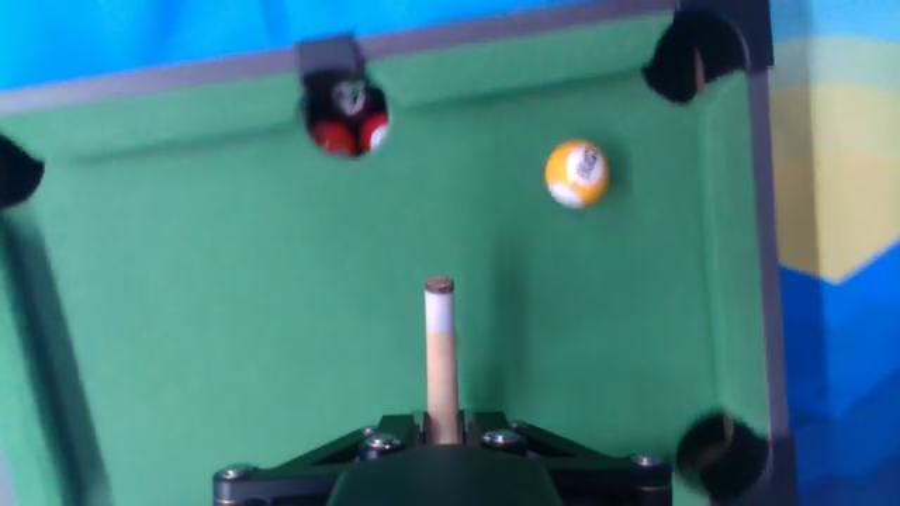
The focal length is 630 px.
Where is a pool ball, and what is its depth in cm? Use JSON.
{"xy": [577, 173], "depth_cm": 25.4}
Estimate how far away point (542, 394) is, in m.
0.30
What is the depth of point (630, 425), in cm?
30.0
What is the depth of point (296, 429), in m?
0.29
